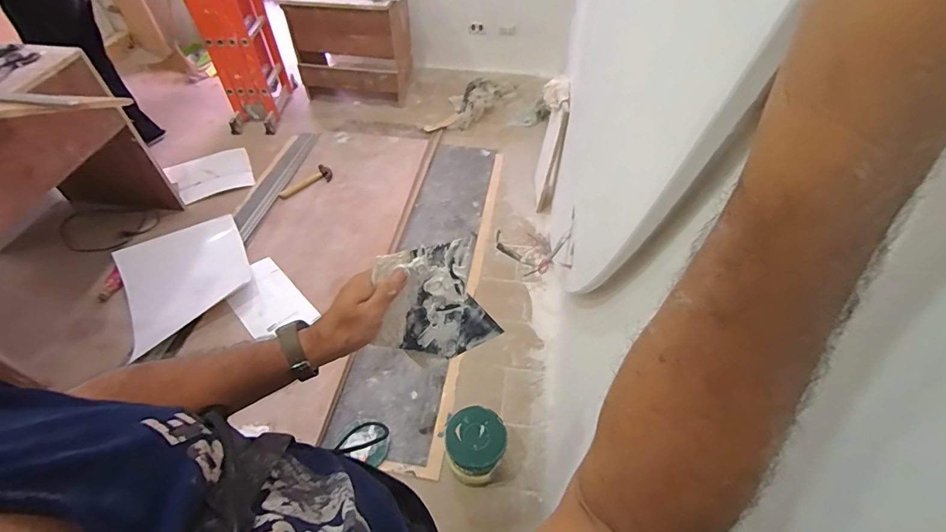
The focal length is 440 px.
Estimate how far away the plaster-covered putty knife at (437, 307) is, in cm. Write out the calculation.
Edges: (373, 344), (491, 317)
Physical size parallel to the image plane ≈ 13.3 cm
Apparent size = √((491 - 373)² + (344 - 317)²) = 121 px
Depth = focal length · physical size / apparent size = 440 · 13.3 / 121 = 48.4 cm
